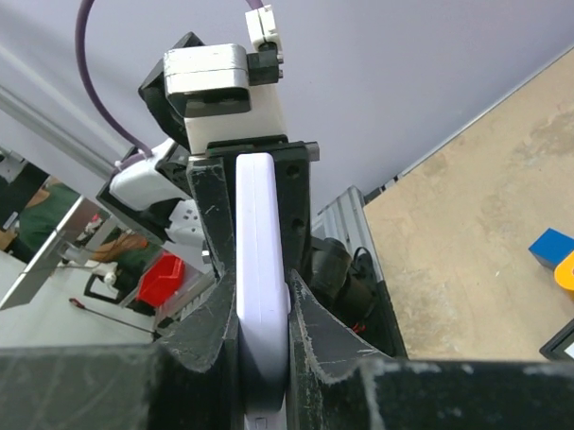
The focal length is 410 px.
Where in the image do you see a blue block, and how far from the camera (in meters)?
(554, 248), 0.434 meters

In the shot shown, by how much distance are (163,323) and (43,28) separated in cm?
85.2

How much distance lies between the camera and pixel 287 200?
0.791 ft

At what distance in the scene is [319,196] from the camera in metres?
0.870

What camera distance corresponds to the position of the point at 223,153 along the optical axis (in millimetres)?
241

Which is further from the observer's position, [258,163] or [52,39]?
[52,39]

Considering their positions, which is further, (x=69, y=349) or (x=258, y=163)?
(x=258, y=163)

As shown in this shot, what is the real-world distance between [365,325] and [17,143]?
0.859 m

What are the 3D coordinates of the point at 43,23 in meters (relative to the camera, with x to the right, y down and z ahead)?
(-0.431, -0.340, 0.710)

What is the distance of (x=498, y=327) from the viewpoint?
0.459 metres

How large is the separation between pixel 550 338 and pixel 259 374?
40.3 cm

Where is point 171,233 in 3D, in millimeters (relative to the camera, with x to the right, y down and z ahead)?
(-166, 27, 584)

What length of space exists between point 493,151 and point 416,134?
0.568ft

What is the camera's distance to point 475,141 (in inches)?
26.32

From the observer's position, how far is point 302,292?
113mm

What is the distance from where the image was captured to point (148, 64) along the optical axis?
728 millimetres

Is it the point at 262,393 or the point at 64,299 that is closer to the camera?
the point at 262,393

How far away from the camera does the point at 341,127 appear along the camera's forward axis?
770 mm
